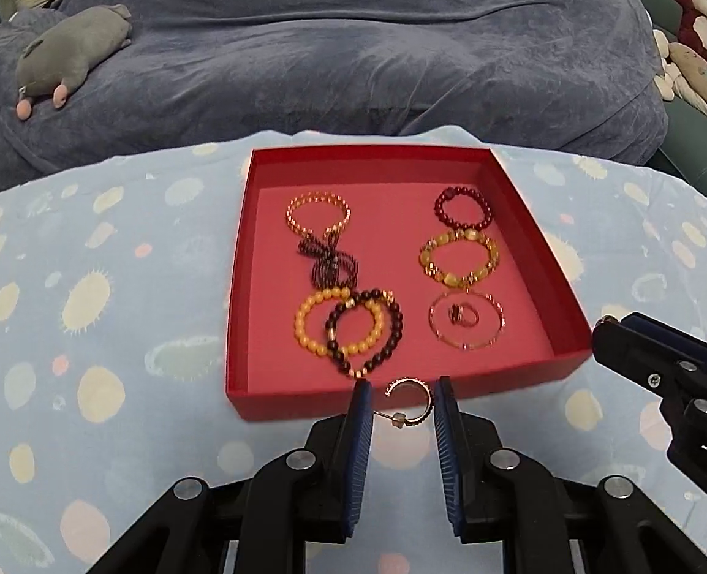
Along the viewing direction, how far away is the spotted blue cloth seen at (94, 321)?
0.267 meters
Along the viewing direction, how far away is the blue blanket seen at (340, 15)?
0.916 meters
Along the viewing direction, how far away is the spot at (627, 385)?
0.248 meters
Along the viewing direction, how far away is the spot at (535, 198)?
0.388 meters
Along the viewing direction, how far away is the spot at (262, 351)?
0.260 meters
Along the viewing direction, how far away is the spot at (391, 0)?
0.906 meters
